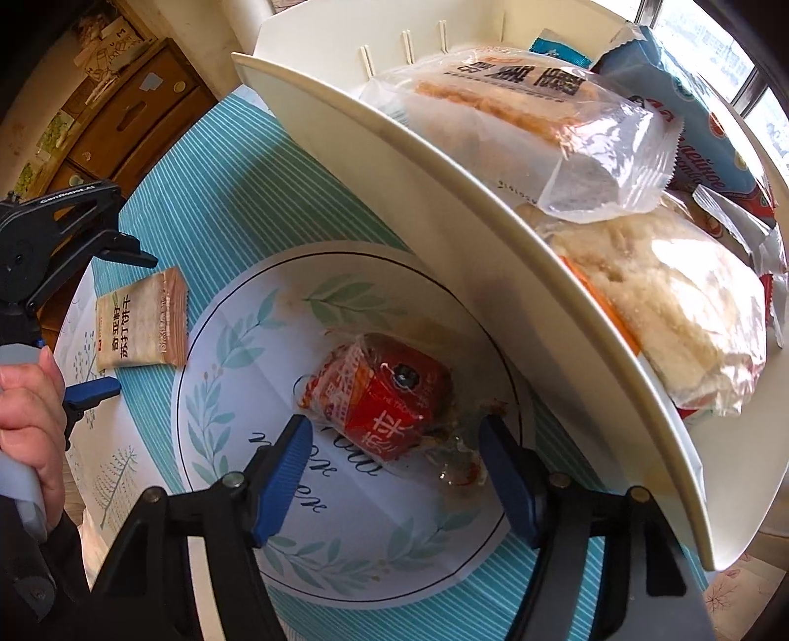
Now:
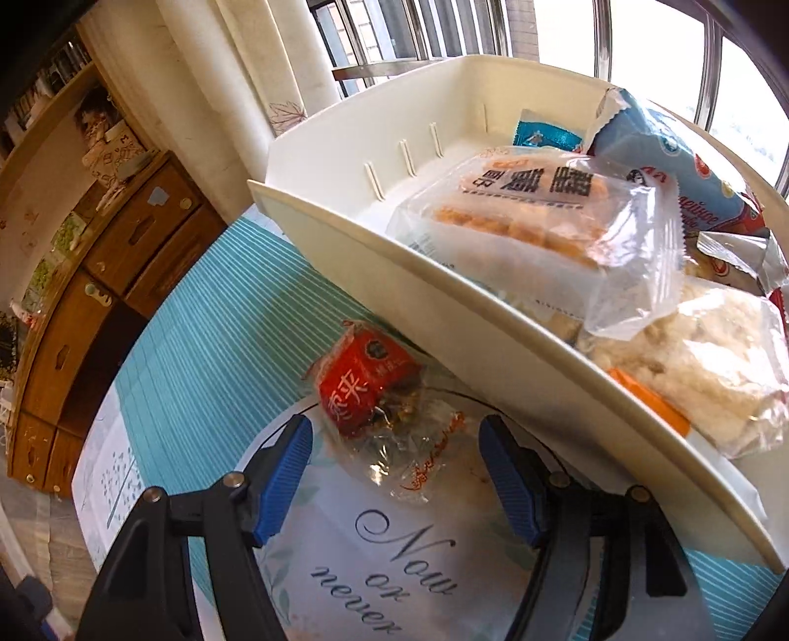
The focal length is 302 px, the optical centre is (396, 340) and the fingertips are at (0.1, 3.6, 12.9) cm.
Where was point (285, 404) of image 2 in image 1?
[245, 266]
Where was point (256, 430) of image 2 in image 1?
[214, 292]
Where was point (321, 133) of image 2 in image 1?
[319, 14]
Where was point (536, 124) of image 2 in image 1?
[555, 44]
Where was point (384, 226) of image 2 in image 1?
[359, 92]
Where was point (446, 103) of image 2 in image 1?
[461, 4]
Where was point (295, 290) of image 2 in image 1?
[272, 161]
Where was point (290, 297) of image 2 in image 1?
[267, 167]
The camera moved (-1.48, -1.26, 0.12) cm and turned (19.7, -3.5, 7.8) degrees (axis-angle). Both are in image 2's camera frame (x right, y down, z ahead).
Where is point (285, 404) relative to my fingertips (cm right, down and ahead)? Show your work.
Match in image 1: (245, 266)
Lens distortion: too large to triangulate
Depth: about 16.4 cm
Right of the camera: about -6.4 cm
Down from the camera: about 3.7 cm
From the fingertips = (right, down, depth) - fingertips = (-6.4, 3.7, 16.4) - (0.1, 3.6, 12.9) = (-6.5, 0.1, 3.5) cm
If I closed now, would that point be between the fingertips? no
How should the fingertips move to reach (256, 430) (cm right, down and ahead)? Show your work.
Match in image 1: (214, 292)
Lens distortion: too large to triangulate
Depth: about 16.0 cm
Right of the camera: about -8.3 cm
Down from the camera: about 5.4 cm
From the fingertips = (right, down, depth) - fingertips = (-8.3, 5.4, 16.0) - (0.1, 3.6, 12.9) = (-8.4, 1.8, 3.1) cm
If I closed now, would that point be between the fingertips? no
